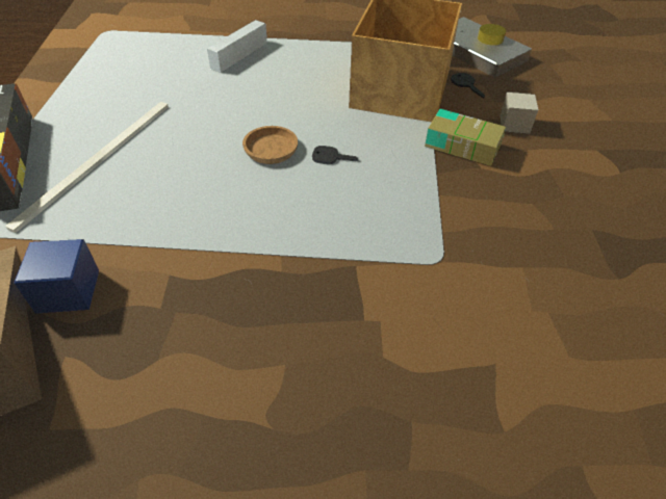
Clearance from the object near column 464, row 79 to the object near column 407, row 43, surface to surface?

0.4 cm

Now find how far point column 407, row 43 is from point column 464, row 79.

13.5 cm

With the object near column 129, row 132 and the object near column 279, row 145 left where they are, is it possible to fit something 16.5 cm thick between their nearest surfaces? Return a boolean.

false

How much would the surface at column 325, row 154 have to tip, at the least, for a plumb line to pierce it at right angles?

1°

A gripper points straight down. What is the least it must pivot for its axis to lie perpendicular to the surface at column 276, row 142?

0°

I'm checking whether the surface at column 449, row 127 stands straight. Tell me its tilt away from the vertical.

89°

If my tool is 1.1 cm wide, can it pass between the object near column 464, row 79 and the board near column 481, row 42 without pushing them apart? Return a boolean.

true

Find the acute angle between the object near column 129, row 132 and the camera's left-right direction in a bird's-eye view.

65°

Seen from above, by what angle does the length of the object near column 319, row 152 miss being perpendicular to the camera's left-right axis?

79°

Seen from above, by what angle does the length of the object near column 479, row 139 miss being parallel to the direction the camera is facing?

65°

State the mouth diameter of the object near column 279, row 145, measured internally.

4.8 cm

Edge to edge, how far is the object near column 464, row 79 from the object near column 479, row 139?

7.8 cm

